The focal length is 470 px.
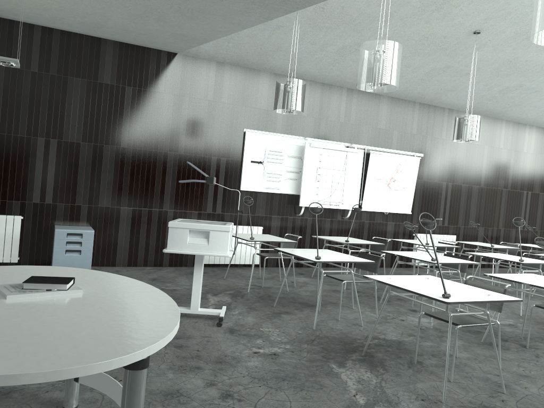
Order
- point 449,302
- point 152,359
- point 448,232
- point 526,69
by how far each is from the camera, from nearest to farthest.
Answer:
point 449,302 → point 152,359 → point 526,69 → point 448,232

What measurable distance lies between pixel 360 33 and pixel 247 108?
6.87 feet

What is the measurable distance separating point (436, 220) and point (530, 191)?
2.89 meters

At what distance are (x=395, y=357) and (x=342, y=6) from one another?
4606mm

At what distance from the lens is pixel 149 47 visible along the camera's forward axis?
22.7ft

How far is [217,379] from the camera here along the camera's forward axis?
3115 millimetres

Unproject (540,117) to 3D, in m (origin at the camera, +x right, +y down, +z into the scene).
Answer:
(5.81, -1.87, 10.21)

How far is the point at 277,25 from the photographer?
21.7 feet

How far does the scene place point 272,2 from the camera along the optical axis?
3541 mm

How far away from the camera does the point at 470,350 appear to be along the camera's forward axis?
13.7 feet

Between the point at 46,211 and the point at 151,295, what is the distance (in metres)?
5.03

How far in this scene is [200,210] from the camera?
291 inches

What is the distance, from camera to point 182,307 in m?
4.53

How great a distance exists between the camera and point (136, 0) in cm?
409

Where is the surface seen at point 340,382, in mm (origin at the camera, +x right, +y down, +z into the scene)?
(467, 1223, 3224)

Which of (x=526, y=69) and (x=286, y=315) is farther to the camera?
(x=526, y=69)

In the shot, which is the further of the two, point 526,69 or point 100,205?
point 526,69

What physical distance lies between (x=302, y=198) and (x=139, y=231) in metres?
2.69

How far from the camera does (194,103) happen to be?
23.9 feet

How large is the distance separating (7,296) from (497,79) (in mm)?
8715

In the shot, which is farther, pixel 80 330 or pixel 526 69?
pixel 526 69

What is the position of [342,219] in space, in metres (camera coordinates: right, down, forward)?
(1.29, 0.27, 8.56)

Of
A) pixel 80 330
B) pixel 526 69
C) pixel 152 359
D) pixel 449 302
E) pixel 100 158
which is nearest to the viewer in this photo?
pixel 80 330
